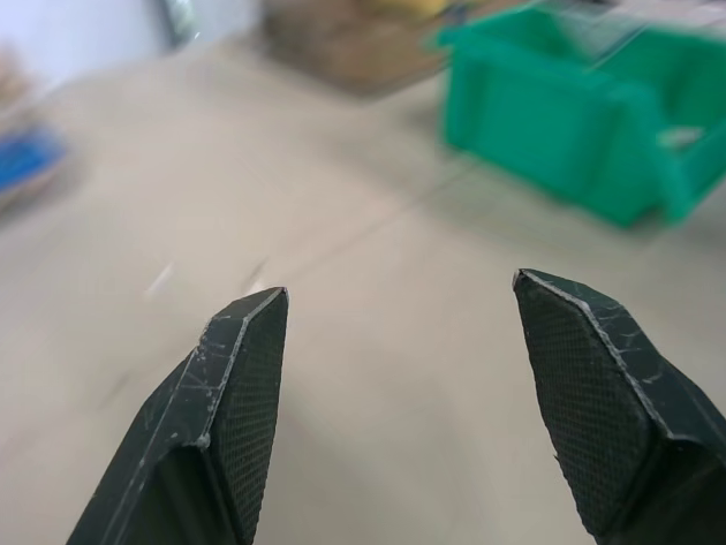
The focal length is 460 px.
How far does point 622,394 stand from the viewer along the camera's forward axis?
6.2 cm

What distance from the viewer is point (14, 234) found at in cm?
28.5

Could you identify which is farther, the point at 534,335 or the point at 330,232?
the point at 330,232

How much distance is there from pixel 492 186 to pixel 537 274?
0.223m

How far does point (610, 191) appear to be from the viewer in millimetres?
259

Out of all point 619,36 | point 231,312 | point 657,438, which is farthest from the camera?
point 619,36

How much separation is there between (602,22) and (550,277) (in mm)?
331

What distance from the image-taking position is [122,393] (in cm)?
19.7

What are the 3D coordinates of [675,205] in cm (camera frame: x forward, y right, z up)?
(23.6, 16.4, 3.5)

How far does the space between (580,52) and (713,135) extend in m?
0.144

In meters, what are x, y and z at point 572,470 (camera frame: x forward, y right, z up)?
(0.076, 0.035, -0.033)

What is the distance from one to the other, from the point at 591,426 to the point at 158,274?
23.8cm

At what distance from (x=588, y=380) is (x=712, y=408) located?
0.016 metres

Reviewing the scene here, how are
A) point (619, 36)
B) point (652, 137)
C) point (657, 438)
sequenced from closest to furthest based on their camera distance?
1. point (657, 438)
2. point (652, 137)
3. point (619, 36)

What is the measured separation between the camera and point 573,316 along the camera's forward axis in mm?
75

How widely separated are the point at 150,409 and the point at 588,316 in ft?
0.221

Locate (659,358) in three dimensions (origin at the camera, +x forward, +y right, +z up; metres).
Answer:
(0.064, 0.042, -0.012)

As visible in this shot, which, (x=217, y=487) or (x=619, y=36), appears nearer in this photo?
(x=217, y=487)

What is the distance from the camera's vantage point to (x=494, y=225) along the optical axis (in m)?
0.272

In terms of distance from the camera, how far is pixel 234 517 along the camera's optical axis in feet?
0.209

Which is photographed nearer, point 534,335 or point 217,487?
point 217,487

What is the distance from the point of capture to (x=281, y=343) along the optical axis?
96 mm

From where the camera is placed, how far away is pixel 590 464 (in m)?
0.070
